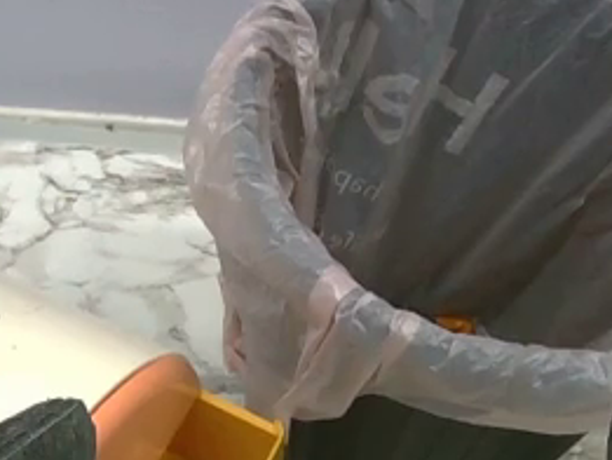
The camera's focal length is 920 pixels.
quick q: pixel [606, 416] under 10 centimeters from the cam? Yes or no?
No
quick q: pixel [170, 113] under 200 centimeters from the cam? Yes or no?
Yes
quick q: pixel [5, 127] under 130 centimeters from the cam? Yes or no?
Yes
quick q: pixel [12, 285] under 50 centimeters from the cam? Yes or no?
Yes
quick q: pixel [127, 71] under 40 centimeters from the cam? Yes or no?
No
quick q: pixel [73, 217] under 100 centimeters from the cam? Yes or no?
Yes
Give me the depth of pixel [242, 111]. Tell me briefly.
Maybe 36.6 centimeters.
